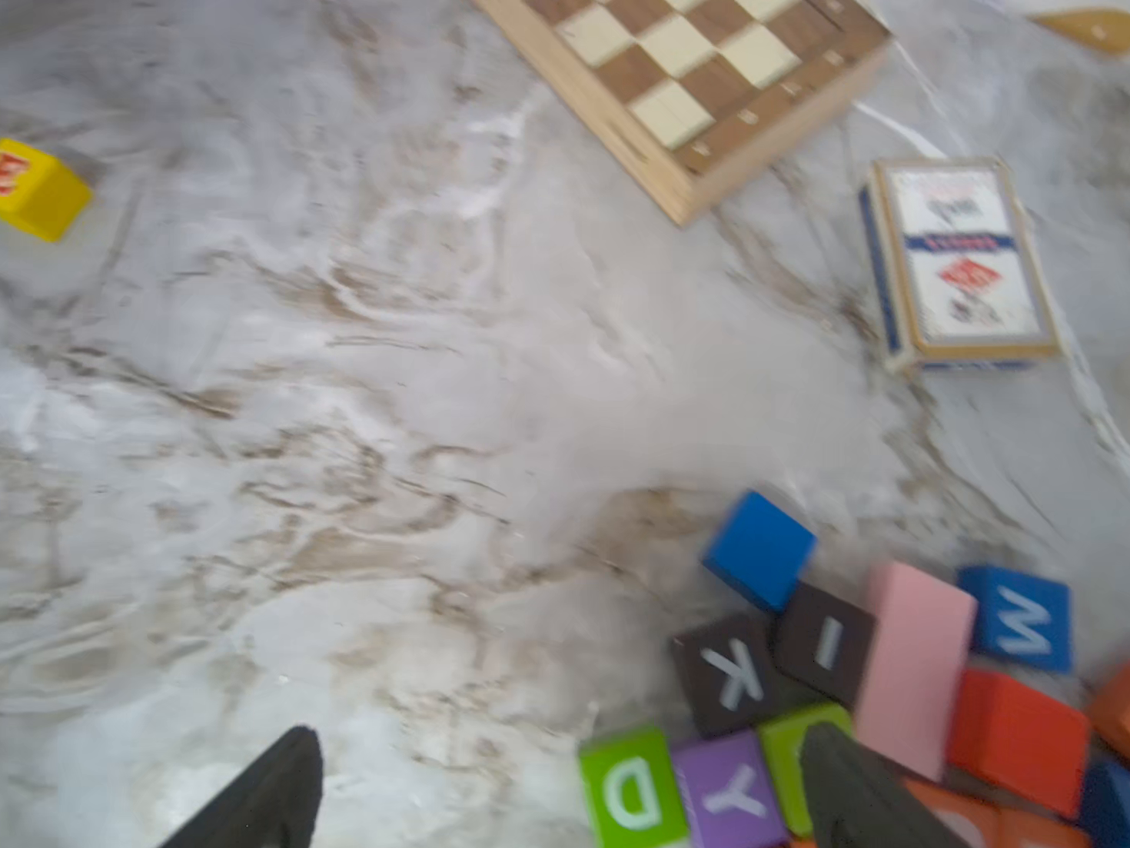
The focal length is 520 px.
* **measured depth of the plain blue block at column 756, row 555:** 18.6 centimeters
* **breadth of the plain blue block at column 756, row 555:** 3.1 centimeters
